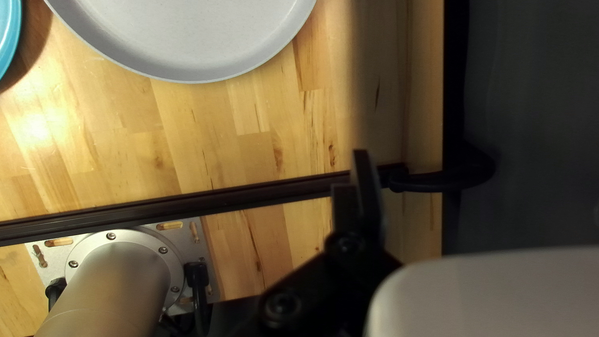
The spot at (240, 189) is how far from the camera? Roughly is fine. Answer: 18 in
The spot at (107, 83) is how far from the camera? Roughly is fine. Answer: 16 in
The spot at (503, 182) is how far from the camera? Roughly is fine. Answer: 19 in
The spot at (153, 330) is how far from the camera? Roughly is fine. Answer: 15 in
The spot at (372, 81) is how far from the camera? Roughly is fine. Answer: 16 in
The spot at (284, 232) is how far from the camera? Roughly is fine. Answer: 19 in
